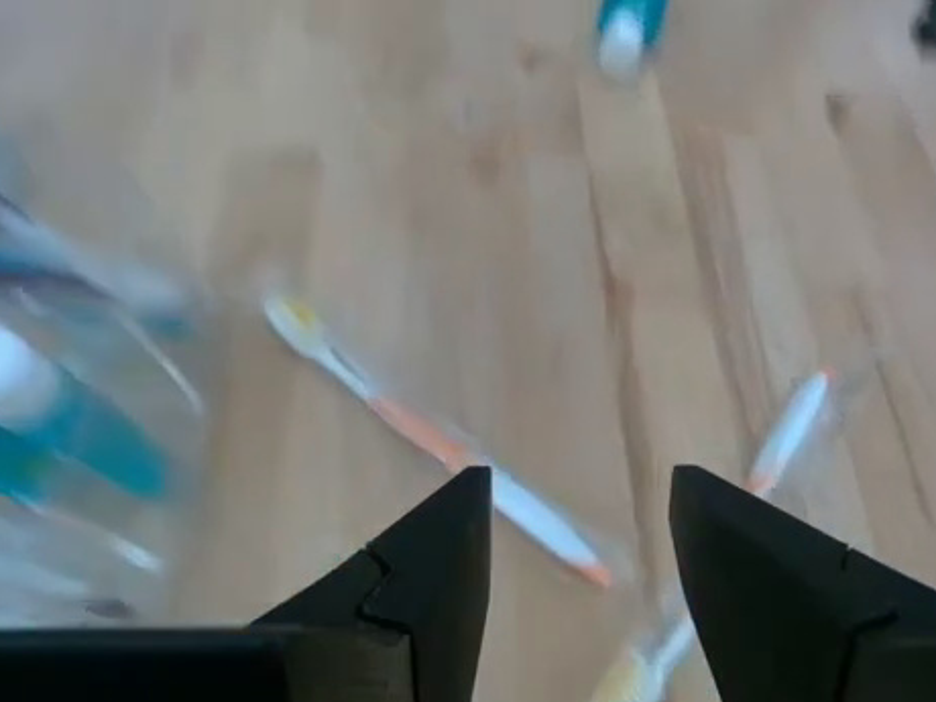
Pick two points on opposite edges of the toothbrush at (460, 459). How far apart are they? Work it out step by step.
Real size ≈ 18.5 cm
Edge pixels: (266, 300), (611, 583)
Size in pixels = √((611 - 266)² + (583 - 300)²) = 446 px
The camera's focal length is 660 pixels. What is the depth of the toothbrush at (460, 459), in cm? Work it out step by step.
Distance = focal length × real size / size in pixels = 660 × 18.5 / 446 = 27.4 cm
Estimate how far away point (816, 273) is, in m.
0.305
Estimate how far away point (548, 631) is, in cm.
23.2
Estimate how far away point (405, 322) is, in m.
0.288
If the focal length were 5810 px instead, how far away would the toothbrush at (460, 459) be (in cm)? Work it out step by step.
Distance = focal length × real size / size in pixels = 5810 × 18.5 / 446 = 241.0 cm
